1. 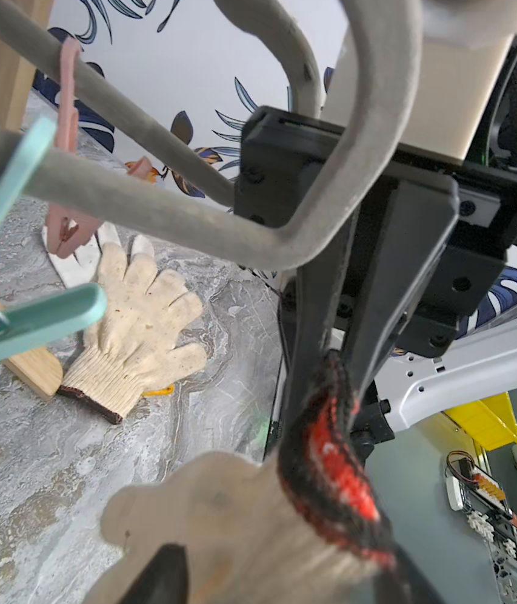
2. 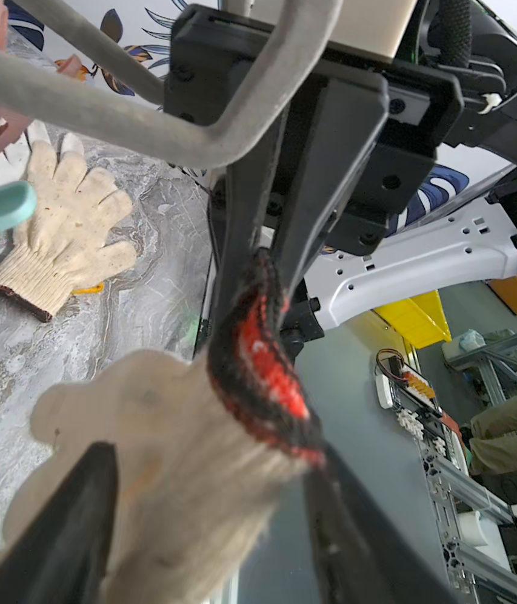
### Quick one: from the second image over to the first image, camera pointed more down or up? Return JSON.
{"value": "up"}

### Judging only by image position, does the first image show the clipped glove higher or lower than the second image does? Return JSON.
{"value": "lower"}

